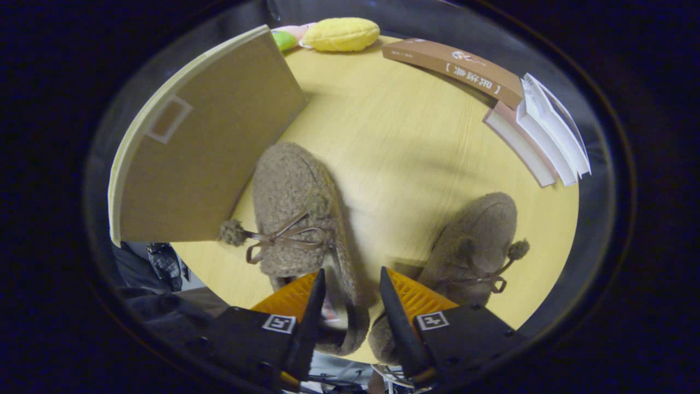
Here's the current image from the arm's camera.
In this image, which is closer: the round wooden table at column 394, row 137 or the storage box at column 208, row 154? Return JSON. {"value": "storage box"}
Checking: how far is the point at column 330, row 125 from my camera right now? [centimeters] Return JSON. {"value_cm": 22.3}
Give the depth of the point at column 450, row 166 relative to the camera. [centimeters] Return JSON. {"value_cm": 19.7}
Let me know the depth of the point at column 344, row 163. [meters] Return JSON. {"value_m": 0.211}
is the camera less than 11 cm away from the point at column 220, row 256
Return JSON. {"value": false}
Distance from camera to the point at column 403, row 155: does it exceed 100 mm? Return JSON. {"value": true}
